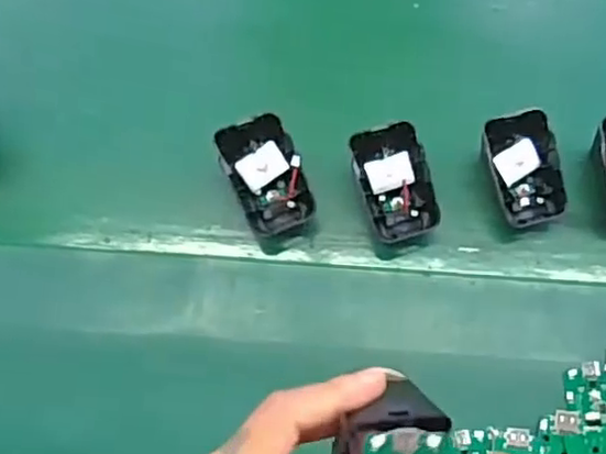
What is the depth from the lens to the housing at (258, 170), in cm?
44.4
